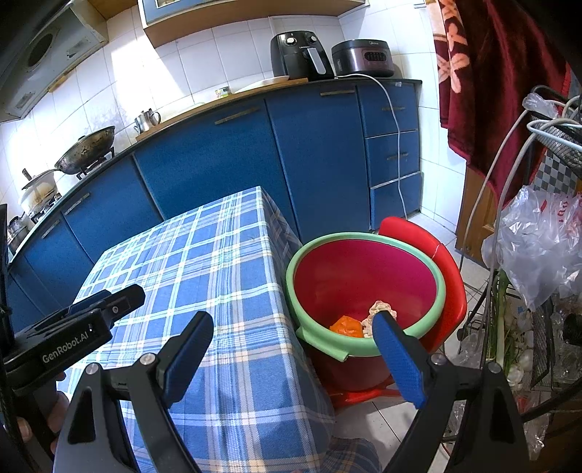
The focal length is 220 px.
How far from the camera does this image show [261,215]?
410mm

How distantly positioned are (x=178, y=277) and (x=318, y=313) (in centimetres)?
28.7

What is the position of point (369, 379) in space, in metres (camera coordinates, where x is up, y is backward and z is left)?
(-0.230, -0.339, -0.140)

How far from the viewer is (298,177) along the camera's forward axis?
80.5 cm

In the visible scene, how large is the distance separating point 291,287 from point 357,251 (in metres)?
0.179

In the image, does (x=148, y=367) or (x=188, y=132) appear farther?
(x=188, y=132)

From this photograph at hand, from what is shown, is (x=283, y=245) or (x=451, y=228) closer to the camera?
(x=283, y=245)

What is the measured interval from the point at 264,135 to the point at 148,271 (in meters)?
0.560

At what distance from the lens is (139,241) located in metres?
0.490

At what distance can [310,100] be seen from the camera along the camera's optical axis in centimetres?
65.4

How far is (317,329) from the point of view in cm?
26.1

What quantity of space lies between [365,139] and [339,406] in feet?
3.065

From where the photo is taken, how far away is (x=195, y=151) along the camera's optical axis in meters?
0.616

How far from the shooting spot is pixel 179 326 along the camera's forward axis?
0.821 feet

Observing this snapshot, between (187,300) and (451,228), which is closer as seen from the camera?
(187,300)

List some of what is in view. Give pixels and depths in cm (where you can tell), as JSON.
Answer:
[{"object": "crumpled pale wad", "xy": [379, 307]}, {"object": "orange scrap", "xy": [346, 326], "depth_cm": 44.9}]

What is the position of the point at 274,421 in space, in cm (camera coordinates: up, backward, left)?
(-14.3, -14.9, 1.5)

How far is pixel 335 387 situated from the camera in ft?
1.265
